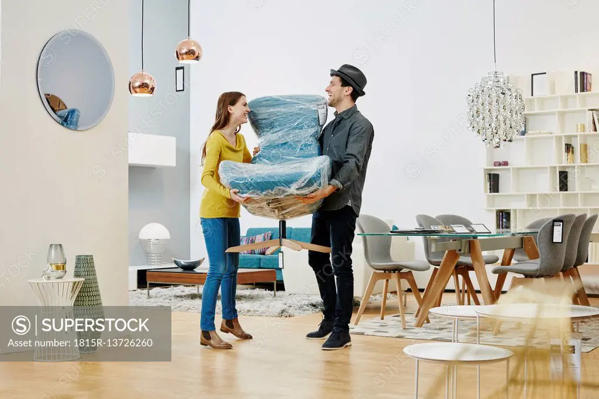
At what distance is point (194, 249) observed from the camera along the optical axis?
1069cm

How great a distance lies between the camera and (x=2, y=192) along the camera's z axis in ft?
12.8

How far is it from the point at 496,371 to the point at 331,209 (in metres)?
1.24

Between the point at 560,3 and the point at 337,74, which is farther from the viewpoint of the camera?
the point at 560,3

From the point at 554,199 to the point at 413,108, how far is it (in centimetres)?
209

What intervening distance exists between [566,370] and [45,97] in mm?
3839

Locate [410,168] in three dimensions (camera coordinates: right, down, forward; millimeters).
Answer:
(1420, -401, 8680)

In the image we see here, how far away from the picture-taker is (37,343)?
150 inches

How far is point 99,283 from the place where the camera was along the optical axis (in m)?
4.43

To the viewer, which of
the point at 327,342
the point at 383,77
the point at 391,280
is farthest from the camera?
the point at 383,77

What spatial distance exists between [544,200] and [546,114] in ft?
3.26

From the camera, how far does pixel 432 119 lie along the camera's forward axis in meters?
8.50

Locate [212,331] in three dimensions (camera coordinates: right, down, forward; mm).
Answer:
(-530, 799, 4105)

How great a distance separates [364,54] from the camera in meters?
9.02

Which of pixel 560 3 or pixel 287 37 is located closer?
pixel 560 3

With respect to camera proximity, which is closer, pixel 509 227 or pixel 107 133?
pixel 107 133

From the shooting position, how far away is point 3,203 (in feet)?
12.8

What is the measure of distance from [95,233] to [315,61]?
5.72 metres

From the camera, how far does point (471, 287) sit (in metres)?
5.46

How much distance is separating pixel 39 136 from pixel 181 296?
3.82 metres

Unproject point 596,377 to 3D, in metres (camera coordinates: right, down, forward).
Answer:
(0.54, 0.32, 1.23)

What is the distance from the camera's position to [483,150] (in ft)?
26.7

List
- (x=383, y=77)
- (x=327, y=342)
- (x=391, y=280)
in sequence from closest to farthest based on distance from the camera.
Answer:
(x=327, y=342) < (x=391, y=280) < (x=383, y=77)
